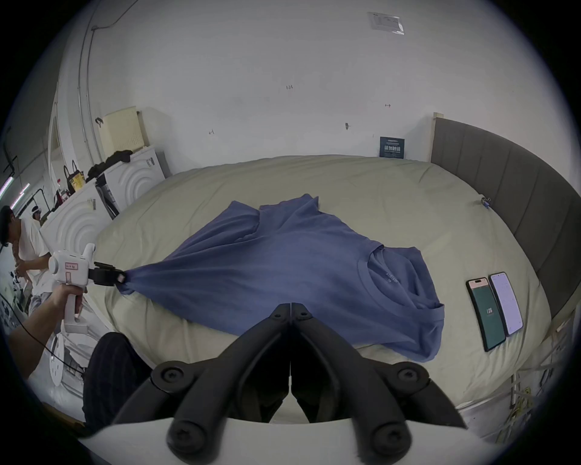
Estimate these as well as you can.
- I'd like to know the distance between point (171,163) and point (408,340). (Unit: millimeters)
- Roughly 1935 mm in a straight line.
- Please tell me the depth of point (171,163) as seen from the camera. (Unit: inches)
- The depth is 51.9 in.
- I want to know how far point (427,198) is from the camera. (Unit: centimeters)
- Roughly 45.7 cm from the viewpoint.
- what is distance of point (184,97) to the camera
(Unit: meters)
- 0.907 m, roughly.
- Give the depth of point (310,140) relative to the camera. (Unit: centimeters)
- Depth: 103.0 cm.
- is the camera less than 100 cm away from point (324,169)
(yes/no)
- yes
